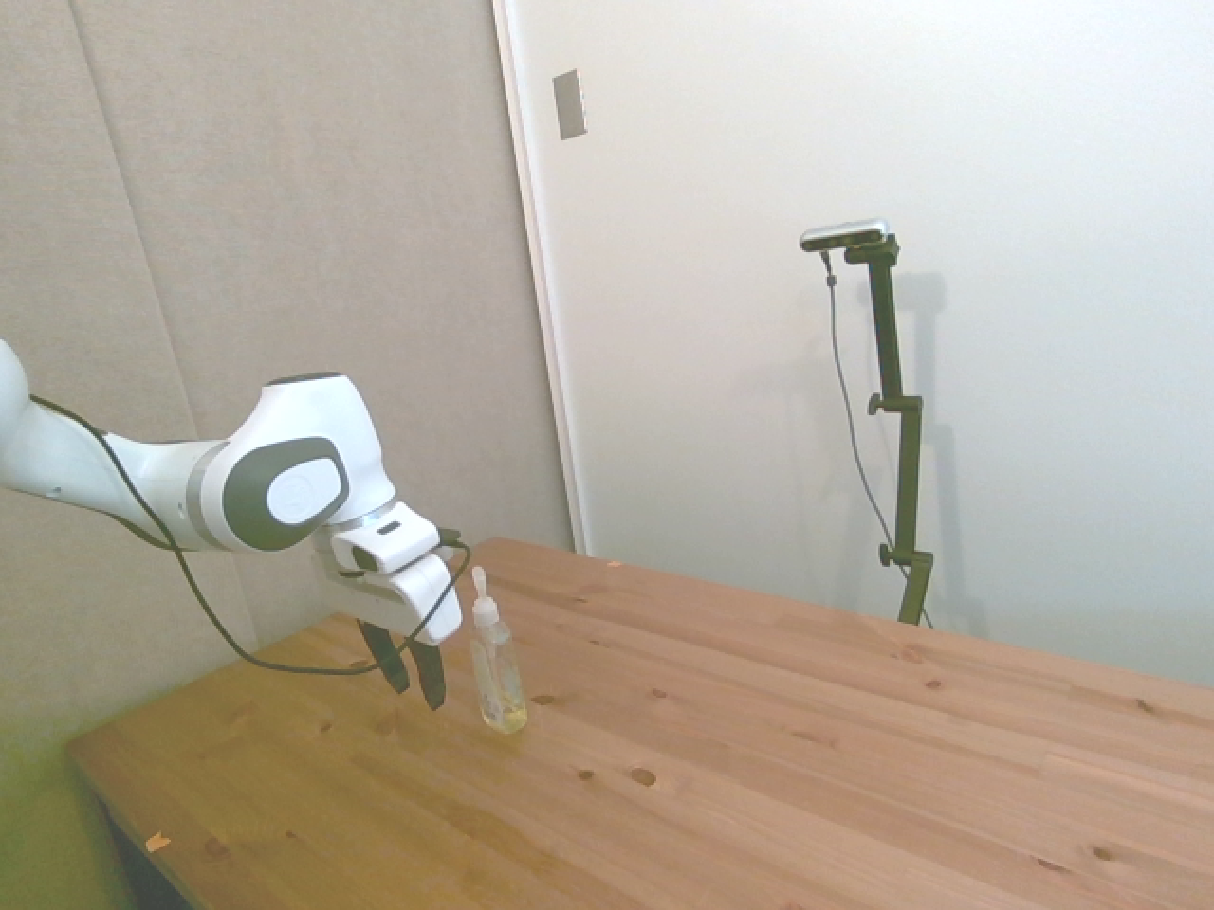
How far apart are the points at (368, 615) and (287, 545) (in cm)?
15.9
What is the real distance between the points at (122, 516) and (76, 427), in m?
0.083
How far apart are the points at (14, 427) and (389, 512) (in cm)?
29.8
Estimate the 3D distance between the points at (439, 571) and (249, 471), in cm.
18.4
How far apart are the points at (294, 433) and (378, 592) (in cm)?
17.9
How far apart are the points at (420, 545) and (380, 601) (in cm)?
8.7
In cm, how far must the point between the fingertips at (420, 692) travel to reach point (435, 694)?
4.5
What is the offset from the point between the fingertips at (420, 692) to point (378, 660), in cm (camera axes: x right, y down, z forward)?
-4.5, -3.1, 0.7
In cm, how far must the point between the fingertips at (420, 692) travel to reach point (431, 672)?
6.3
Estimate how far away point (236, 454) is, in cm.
58.9
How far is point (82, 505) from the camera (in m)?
0.591
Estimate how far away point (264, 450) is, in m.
0.594
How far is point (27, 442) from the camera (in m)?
0.526
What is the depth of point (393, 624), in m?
0.714
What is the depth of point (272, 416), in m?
0.624
